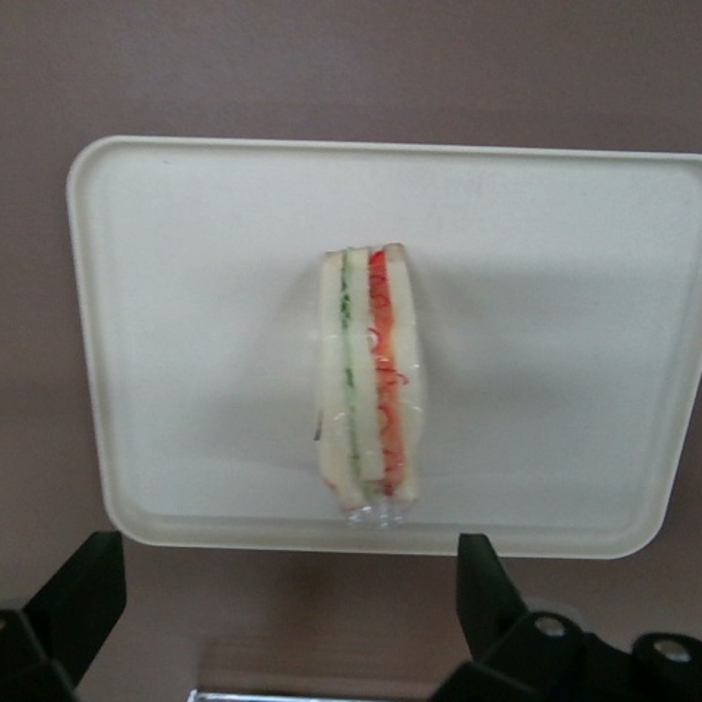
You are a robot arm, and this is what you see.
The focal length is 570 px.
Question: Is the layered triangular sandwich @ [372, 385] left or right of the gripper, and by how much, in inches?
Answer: right: 1.2in

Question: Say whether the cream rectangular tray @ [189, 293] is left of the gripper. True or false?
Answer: true

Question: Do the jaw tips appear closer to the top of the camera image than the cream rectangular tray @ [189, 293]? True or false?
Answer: false

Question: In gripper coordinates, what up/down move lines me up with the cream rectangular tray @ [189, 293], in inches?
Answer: up: 2.4in

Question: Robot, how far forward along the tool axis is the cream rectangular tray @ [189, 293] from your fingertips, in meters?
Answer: 0.192m

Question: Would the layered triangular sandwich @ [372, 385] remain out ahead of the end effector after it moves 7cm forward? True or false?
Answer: true

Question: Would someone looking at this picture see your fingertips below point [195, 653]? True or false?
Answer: false

